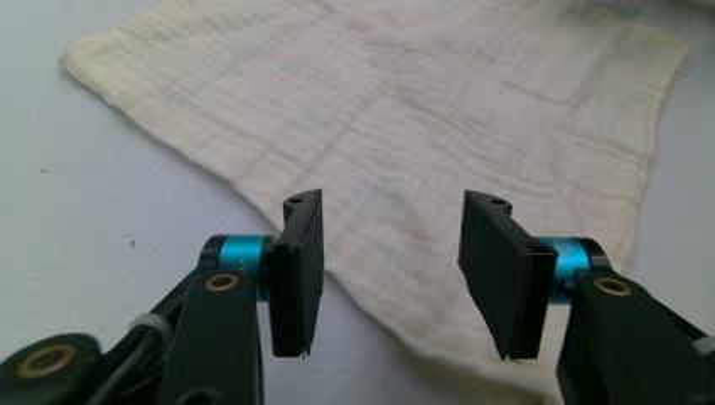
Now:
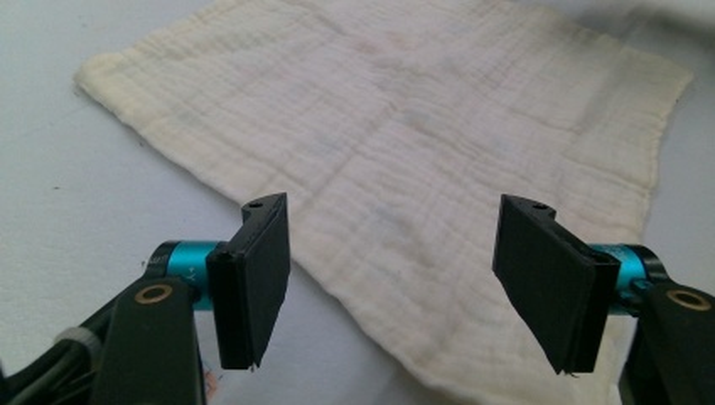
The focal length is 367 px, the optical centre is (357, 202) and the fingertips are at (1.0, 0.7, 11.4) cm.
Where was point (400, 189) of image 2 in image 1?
[393, 164]
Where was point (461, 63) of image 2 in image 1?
[454, 39]
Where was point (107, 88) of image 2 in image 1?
[93, 70]
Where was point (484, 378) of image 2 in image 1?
[480, 347]
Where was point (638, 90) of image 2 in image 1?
[635, 62]
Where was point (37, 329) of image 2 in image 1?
[27, 310]
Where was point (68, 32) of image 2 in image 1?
[51, 16]
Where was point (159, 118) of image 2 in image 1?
[147, 100]
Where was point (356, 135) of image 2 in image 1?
[348, 112]
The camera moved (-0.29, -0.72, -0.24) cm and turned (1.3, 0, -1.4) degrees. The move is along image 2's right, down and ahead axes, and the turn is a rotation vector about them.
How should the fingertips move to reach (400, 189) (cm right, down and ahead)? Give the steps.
In image 1: (393, 164)
Lens distortion: small
Corrected for the turn = (393, 164) rotated by (-1.3, 0, 1.4) degrees = (394, 173)
Disparity in y = 173 - 189 = -16 px
Pixels from centre = 173 - 202 = -29 px
Depth = (focal length * move down - pixels from centre * move ahead) / disparity = (367 * (-0.72) - (-29) * (-0.24)) / (-16) = (-264.24 - 6.96) / (-16) = -271.2 / (-16) = 16.9 cm
Right of the camera = (x - centre x) * depth / focal length = (400 - 357) * 16.9 / 367 = 2.0 cm
Down from the camera = (y - centre y) * depth / focal length = (189 - 202) * 16.9 / 367 = -0.6 cm
Offset = (right, down, depth) - fingertips = (2.0, -0.6, 16.9) - (1.0, 0.7, 11.4) = (1.0, -1.3, 5.5) cm
Between the fingers? no
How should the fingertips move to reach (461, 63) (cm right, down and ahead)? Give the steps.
In image 1: (454, 39)
Lens distortion: small
Corrected for the turn = (454, 39) rotated by (-1.3, 0, 1.4) degrees = (457, 51)
Disparity in y = 51 - 63 = -12 px
Pixels from centre = 51 - 202 = -151 px
Depth = (focal length * move down - pixels from centre * move ahead) / disparity = (367 * (-0.72) - (-151) * (-0.24)) / (-12) = (-264.24 - 36.24) / (-12) = -300.48 / (-12) = 25.0 cm
Right of the camera = (x - centre x) * depth / focal length = (461 - 357) * 25.0 / 367 = 7.1 cm
Down from the camera = (y - centre y) * depth / focal length = (63 - 202) * 25.0 / 367 = -9.5 cm
Offset = (right, down, depth) - fingertips = (7.1, -9.5, 25.0) - (1.0, 0.7, 11.4) = (6.1, -10.2, 13.6) cm
Between the fingers? no
